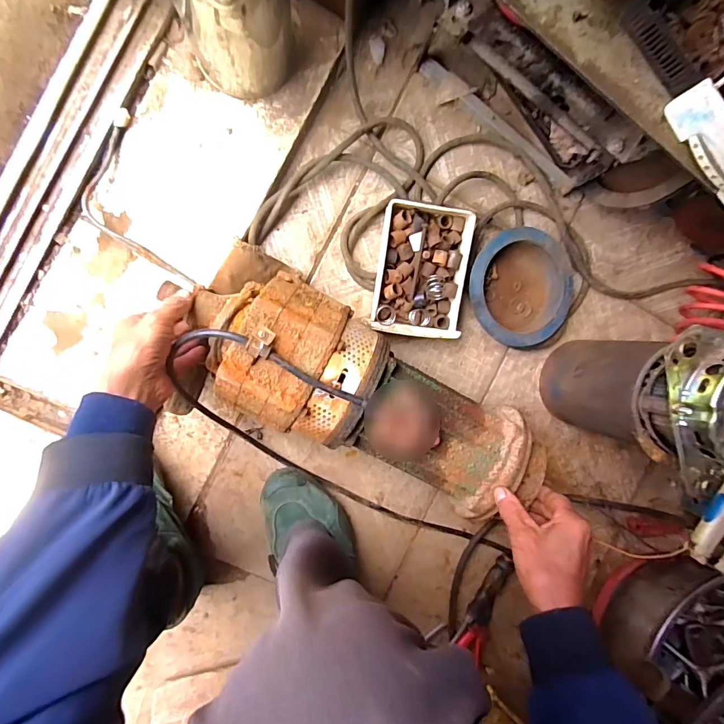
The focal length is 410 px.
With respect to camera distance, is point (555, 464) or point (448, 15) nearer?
point (448, 15)

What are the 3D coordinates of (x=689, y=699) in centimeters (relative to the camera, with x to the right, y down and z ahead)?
(42.5, 43.8, 53.9)

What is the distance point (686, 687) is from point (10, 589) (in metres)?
0.781

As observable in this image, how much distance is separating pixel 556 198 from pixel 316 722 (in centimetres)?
66.1

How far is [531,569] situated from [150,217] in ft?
1.925

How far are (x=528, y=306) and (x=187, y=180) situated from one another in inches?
19.39

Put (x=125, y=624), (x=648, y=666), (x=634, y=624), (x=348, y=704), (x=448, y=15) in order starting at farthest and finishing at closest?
1. (x=634, y=624)
2. (x=648, y=666)
3. (x=448, y=15)
4. (x=125, y=624)
5. (x=348, y=704)

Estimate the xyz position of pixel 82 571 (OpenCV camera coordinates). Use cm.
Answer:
(-18.1, 13.5, 26.8)

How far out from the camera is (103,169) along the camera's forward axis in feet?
1.675

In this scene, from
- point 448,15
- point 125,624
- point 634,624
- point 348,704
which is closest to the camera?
point 348,704

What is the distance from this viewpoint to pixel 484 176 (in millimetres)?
569

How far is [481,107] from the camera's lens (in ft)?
1.883

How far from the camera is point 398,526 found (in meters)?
0.608

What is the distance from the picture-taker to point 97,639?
25.4cm

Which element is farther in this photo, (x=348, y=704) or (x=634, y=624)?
(x=634, y=624)

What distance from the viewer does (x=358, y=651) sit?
0.540 feet

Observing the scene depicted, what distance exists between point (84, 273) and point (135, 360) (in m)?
0.232

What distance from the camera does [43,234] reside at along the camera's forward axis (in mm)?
500

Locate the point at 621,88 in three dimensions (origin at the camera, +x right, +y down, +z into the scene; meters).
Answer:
(0.240, -0.253, 0.381)

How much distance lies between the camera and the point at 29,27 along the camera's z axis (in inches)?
19.21

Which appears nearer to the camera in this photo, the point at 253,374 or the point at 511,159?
the point at 253,374

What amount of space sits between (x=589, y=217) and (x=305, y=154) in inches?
16.87

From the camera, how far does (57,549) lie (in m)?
0.267
